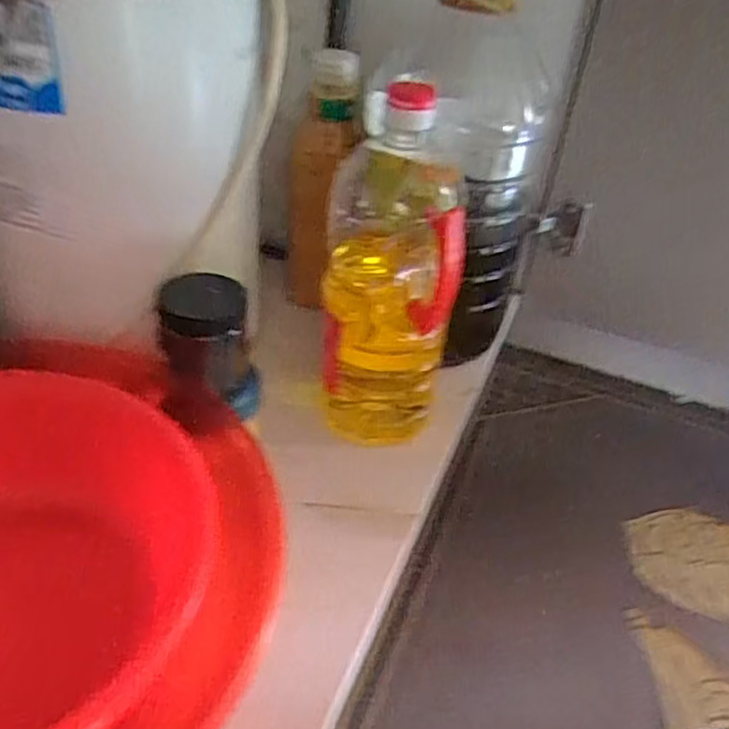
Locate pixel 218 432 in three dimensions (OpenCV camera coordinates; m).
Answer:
(-0.098, 0.045, 0.483)

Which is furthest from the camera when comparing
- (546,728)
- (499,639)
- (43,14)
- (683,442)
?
(683,442)

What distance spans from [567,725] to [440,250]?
36.6 centimetres

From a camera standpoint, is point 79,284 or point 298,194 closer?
point 79,284

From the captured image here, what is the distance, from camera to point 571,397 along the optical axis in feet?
2.700

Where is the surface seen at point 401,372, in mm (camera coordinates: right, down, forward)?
(29, 6, 574)

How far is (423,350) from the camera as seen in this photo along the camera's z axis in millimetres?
564

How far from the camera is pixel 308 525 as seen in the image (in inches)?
21.19

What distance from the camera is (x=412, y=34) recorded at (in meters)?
0.637

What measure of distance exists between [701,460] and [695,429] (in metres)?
0.040

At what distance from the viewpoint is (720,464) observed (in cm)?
78.7

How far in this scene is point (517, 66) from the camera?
59.0 cm

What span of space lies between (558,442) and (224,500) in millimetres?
448

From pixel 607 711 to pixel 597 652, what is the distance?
51 millimetres

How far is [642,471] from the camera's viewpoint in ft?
2.520

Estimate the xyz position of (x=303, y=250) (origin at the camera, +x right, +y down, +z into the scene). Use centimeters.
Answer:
(-6.8, -12.8, 80.5)

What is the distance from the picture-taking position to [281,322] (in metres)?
0.787

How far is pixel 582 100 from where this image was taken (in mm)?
670

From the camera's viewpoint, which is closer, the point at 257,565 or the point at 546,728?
the point at 257,565

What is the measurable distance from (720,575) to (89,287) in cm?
59.9

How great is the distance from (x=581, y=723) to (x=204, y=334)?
0.401 metres

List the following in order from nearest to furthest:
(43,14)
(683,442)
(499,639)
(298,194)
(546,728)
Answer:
(43,14) < (546,728) < (499,639) < (298,194) < (683,442)
